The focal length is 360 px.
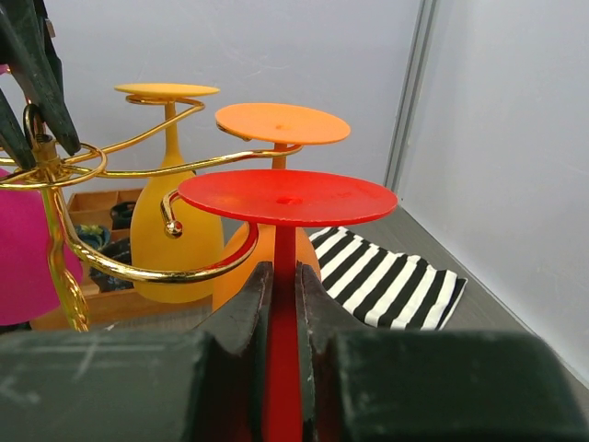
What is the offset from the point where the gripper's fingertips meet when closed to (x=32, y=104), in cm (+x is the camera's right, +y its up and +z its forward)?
(-11.2, 7.2, 1.0)

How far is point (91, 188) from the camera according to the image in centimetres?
75.7

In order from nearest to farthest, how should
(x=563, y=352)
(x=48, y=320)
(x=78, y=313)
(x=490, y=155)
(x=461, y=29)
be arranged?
1. (x=78, y=313)
2. (x=48, y=320)
3. (x=563, y=352)
4. (x=490, y=155)
5. (x=461, y=29)

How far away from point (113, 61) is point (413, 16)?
0.606 meters

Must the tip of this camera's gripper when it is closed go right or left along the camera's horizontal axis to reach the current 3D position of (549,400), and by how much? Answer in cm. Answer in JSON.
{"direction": "right", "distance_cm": 2.4}

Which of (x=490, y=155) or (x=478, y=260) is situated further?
(x=478, y=260)

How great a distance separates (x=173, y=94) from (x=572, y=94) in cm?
51.9

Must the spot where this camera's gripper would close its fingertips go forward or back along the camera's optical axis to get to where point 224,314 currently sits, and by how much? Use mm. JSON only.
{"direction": "back", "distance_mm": 61}

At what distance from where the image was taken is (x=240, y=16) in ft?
2.218

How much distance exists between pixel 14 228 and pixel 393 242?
643 millimetres

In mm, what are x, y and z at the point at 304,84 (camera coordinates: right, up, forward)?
(31, 299, 765)

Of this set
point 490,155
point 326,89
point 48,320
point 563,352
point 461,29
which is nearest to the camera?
point 48,320

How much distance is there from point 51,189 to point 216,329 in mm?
132

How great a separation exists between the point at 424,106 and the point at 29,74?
78.1 centimetres

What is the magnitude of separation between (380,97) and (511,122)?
31.3 cm

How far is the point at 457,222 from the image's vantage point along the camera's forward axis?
2.335 feet

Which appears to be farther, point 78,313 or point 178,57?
point 178,57

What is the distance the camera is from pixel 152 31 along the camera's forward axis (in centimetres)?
65.5

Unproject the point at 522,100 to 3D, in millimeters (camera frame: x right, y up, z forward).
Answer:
(360, 192, 553)

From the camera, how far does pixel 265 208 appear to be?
10.8cm

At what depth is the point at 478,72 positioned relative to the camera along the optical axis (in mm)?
632

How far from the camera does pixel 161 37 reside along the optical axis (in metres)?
0.663

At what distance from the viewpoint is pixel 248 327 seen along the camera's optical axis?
7.9 cm

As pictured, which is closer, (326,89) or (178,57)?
(178,57)

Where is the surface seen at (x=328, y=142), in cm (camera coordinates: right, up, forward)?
(2.0, 4.2, 18.5)

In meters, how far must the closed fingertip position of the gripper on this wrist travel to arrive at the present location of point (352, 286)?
0.461

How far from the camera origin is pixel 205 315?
1.737 ft
